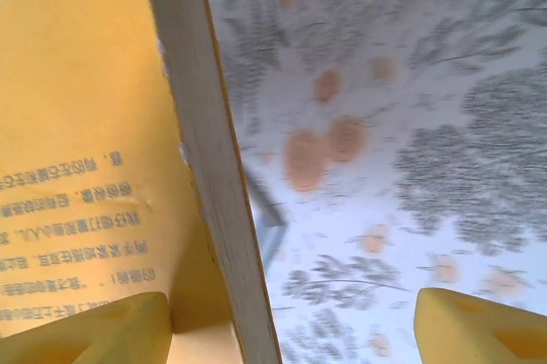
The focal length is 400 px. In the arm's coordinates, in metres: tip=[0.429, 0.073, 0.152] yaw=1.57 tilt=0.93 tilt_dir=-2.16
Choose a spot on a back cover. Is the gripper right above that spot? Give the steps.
Back cover: at (54, 118)
Going straight down, the gripper lands at: (508, 234)
Offset right in the image ~ -0.037 m
Offset up in the image ~ 0.046 m
Image right, in the arm's axes = (cos(yaw), sin(yaw)) = (cos(1.57), sin(1.57)) = (0.001, 1.000)
Image up, in the arm's axes = (-sin(yaw), cos(yaw)) = (-1.000, 0.001)
Move = offset right * image right + offset up * image up = -0.037 * (0.001, 1.000) + 0.046 * (-1.000, 0.001) = (-0.046, -0.037) m
New position = tip + move = (0.429, 0.073) + (-0.046, -0.037) = (0.383, 0.036) m
Distance to move = sqrt((-0.046)**2 + (-0.037)**2) = 0.059 m
Lined up (within 0.02 m)? 0.059 >= 0.02, so no
